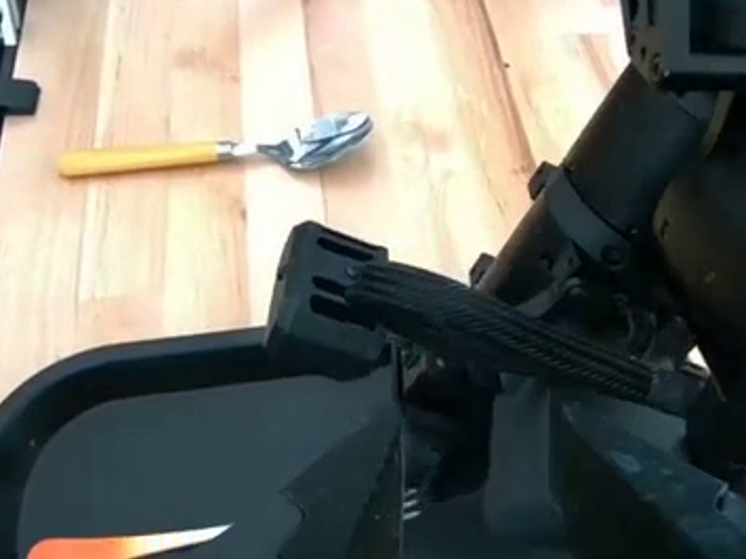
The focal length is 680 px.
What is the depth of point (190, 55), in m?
0.48
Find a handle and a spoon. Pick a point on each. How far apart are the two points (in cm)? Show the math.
Handle: at (173, 154), depth ≈ 41.9 cm
Spoon: at (318, 141), depth ≈ 42.6 cm
Difference across the image ≈ 8.9 cm
Depth difference = 42.6 − 41.9 = 0.7 cm
Total distance = √(difference across the image² + depth difference²) = √(8.9² + 0.7²) = 8.9 cm
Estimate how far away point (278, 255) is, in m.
0.40
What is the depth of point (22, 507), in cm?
31.2
